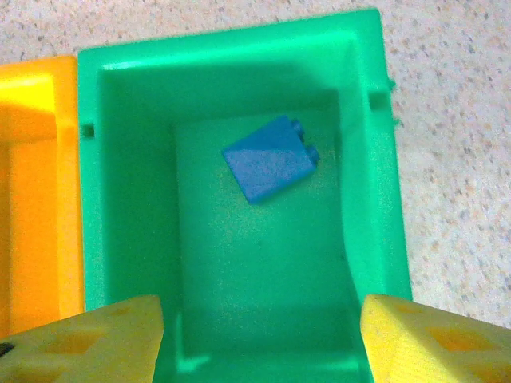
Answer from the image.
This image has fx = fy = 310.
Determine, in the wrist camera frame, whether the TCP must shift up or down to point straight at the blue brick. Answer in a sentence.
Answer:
In the camera picture, the jaws need to travel toward the blue brick by going up.
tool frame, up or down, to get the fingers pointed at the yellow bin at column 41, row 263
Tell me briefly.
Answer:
It's down in the gripper's frame.
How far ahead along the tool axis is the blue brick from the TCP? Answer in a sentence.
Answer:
The axial distance from the jaws to the blue brick is 3.4 in.
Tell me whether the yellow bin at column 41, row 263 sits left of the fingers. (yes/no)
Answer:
yes
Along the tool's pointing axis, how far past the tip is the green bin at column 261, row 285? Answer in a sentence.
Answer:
Measured along the approach axis, the fingertips are short of the green bin at column 261, row 285 by 2.9 in.
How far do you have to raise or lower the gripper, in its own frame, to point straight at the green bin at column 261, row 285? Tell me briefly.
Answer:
It's 2.3 in down.
